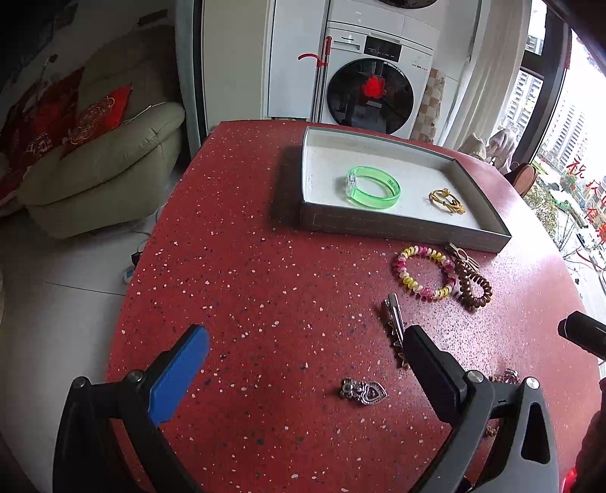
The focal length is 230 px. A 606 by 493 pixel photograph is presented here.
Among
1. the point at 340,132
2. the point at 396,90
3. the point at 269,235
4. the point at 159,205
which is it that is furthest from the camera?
the point at 396,90

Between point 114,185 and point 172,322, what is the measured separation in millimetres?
856

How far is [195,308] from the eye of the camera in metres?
0.179

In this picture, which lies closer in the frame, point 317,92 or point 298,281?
point 298,281

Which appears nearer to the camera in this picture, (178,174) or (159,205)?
(159,205)

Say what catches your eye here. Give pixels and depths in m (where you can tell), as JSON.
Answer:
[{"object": "grey tray", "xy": [397, 227], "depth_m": 0.228}, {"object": "red table", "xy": [265, 288], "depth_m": 0.197}, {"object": "green bangle", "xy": [373, 188]}]

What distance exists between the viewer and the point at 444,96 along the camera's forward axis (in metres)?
1.045

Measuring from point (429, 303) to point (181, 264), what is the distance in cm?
24.2

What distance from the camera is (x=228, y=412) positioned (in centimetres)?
13.2

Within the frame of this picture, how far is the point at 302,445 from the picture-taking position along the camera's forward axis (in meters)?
0.122

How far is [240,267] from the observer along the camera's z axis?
0.683 ft

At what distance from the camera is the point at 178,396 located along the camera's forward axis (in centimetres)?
7.1

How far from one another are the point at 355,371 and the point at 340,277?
0.085 m

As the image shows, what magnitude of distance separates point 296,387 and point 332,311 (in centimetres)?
6.9

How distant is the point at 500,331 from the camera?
18.2cm

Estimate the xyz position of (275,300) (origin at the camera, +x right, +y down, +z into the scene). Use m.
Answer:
(-0.025, 0.034, 0.190)

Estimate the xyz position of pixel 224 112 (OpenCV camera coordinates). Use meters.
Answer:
(-0.353, -0.640, 0.834)

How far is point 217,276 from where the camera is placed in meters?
0.200
